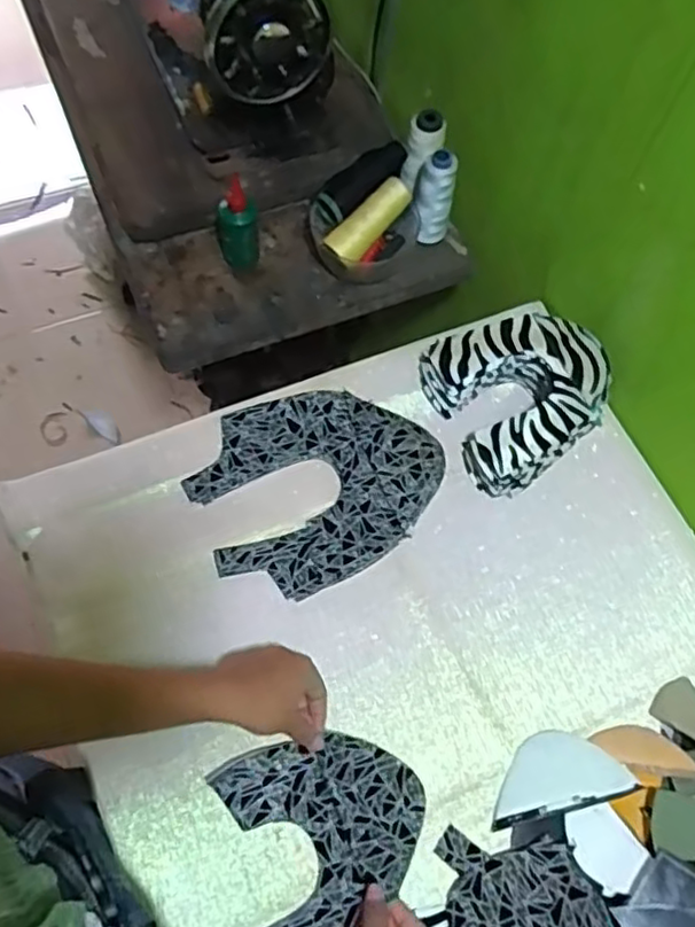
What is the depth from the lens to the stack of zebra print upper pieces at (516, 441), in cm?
73.8
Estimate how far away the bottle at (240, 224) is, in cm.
80.7
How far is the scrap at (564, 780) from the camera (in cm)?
61.4
